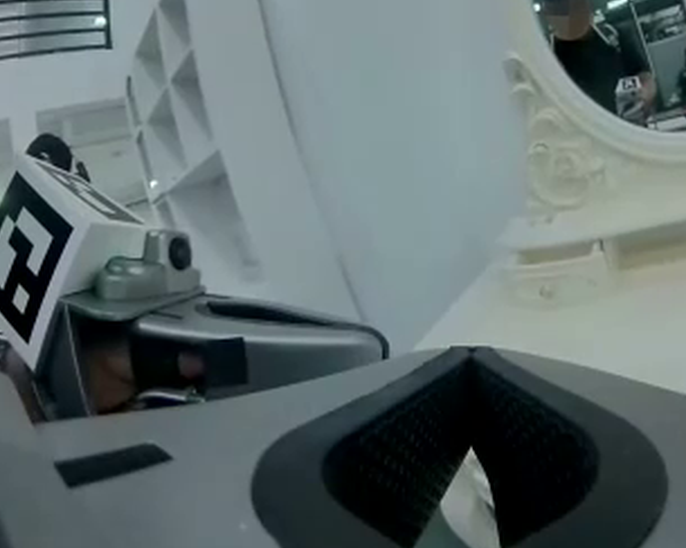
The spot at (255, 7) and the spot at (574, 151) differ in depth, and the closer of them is the spot at (574, 151).
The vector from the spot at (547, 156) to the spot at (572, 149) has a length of 5 cm.
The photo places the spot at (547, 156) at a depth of 51 cm.
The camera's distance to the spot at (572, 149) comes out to 47 cm.
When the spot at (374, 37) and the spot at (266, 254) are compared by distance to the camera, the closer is the spot at (374, 37).
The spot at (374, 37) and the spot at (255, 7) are 52 cm apart.
